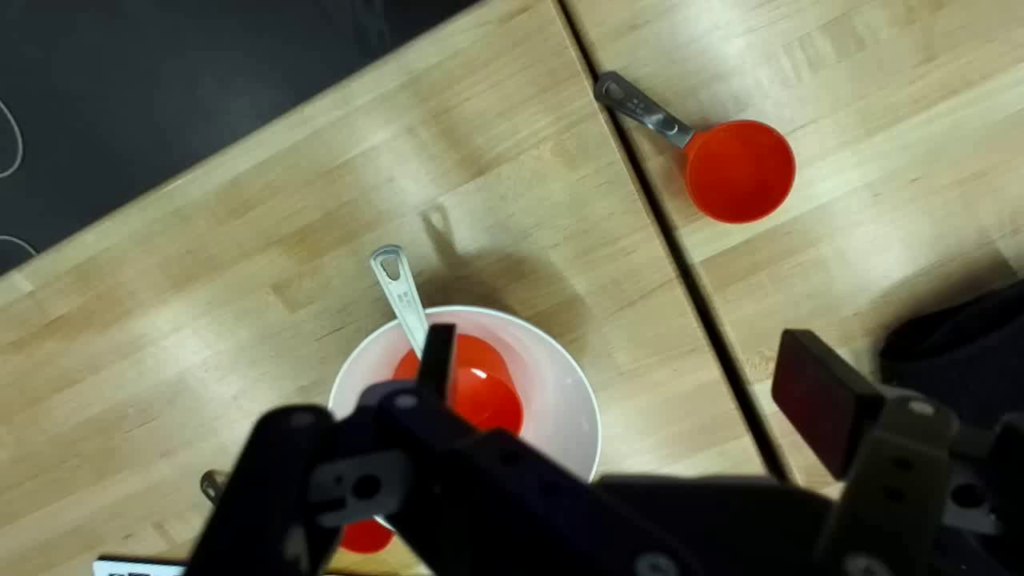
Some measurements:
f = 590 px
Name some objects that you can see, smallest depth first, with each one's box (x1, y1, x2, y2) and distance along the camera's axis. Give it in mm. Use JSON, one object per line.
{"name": "red measuring cup", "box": [594, 72, 796, 223], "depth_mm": 362}
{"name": "black cloth", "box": [879, 281, 1024, 428], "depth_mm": 377}
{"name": "white bowl", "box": [328, 306, 601, 481], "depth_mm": 409}

